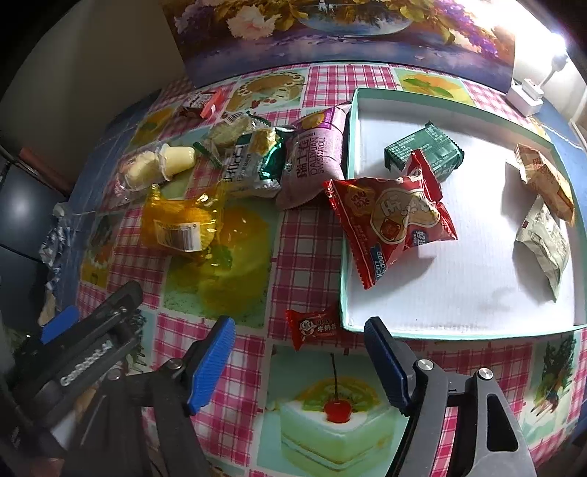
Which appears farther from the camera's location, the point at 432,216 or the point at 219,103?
the point at 219,103

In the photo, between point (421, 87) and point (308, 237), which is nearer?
point (308, 237)

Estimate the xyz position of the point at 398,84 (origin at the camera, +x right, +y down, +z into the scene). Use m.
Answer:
(0.134, -0.231, 0.210)

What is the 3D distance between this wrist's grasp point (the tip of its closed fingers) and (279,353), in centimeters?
4.9

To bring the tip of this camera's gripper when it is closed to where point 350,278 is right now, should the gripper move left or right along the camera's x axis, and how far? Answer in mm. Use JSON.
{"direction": "right", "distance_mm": 37}

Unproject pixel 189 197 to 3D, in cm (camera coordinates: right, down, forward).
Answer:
(-12.0, -6.9, 22.5)

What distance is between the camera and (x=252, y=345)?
16.6cm

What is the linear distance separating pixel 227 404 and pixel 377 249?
0.555ft

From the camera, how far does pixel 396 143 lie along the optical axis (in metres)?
0.15

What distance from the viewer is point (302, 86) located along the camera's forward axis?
0.24 m

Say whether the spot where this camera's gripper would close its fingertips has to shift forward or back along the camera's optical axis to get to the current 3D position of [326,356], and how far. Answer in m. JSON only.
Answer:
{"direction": "forward", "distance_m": 0.023}

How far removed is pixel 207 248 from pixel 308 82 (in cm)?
25.7

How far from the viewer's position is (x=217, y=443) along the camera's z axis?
0.14 metres

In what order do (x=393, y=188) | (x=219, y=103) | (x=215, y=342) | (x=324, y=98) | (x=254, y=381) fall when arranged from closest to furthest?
(x=215, y=342) → (x=393, y=188) → (x=254, y=381) → (x=324, y=98) → (x=219, y=103)

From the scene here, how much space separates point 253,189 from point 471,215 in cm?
18.8

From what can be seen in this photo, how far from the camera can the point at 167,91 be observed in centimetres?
35.6

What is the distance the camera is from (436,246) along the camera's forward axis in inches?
5.96

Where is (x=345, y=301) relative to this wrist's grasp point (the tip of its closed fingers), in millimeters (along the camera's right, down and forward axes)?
(28, -10, 5)

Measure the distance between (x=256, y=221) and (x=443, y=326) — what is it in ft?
0.57

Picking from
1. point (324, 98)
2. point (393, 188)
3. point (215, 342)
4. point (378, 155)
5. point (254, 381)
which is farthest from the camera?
point (324, 98)

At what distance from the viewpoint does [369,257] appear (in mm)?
137

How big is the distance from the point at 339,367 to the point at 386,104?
25.9 cm

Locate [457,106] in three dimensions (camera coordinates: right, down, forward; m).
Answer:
(0.177, -0.169, 0.159)

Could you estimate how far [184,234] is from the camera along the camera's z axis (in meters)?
0.17

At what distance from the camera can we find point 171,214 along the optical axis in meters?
0.17

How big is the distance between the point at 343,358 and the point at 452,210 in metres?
0.15

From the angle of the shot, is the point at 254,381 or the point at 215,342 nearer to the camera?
the point at 215,342
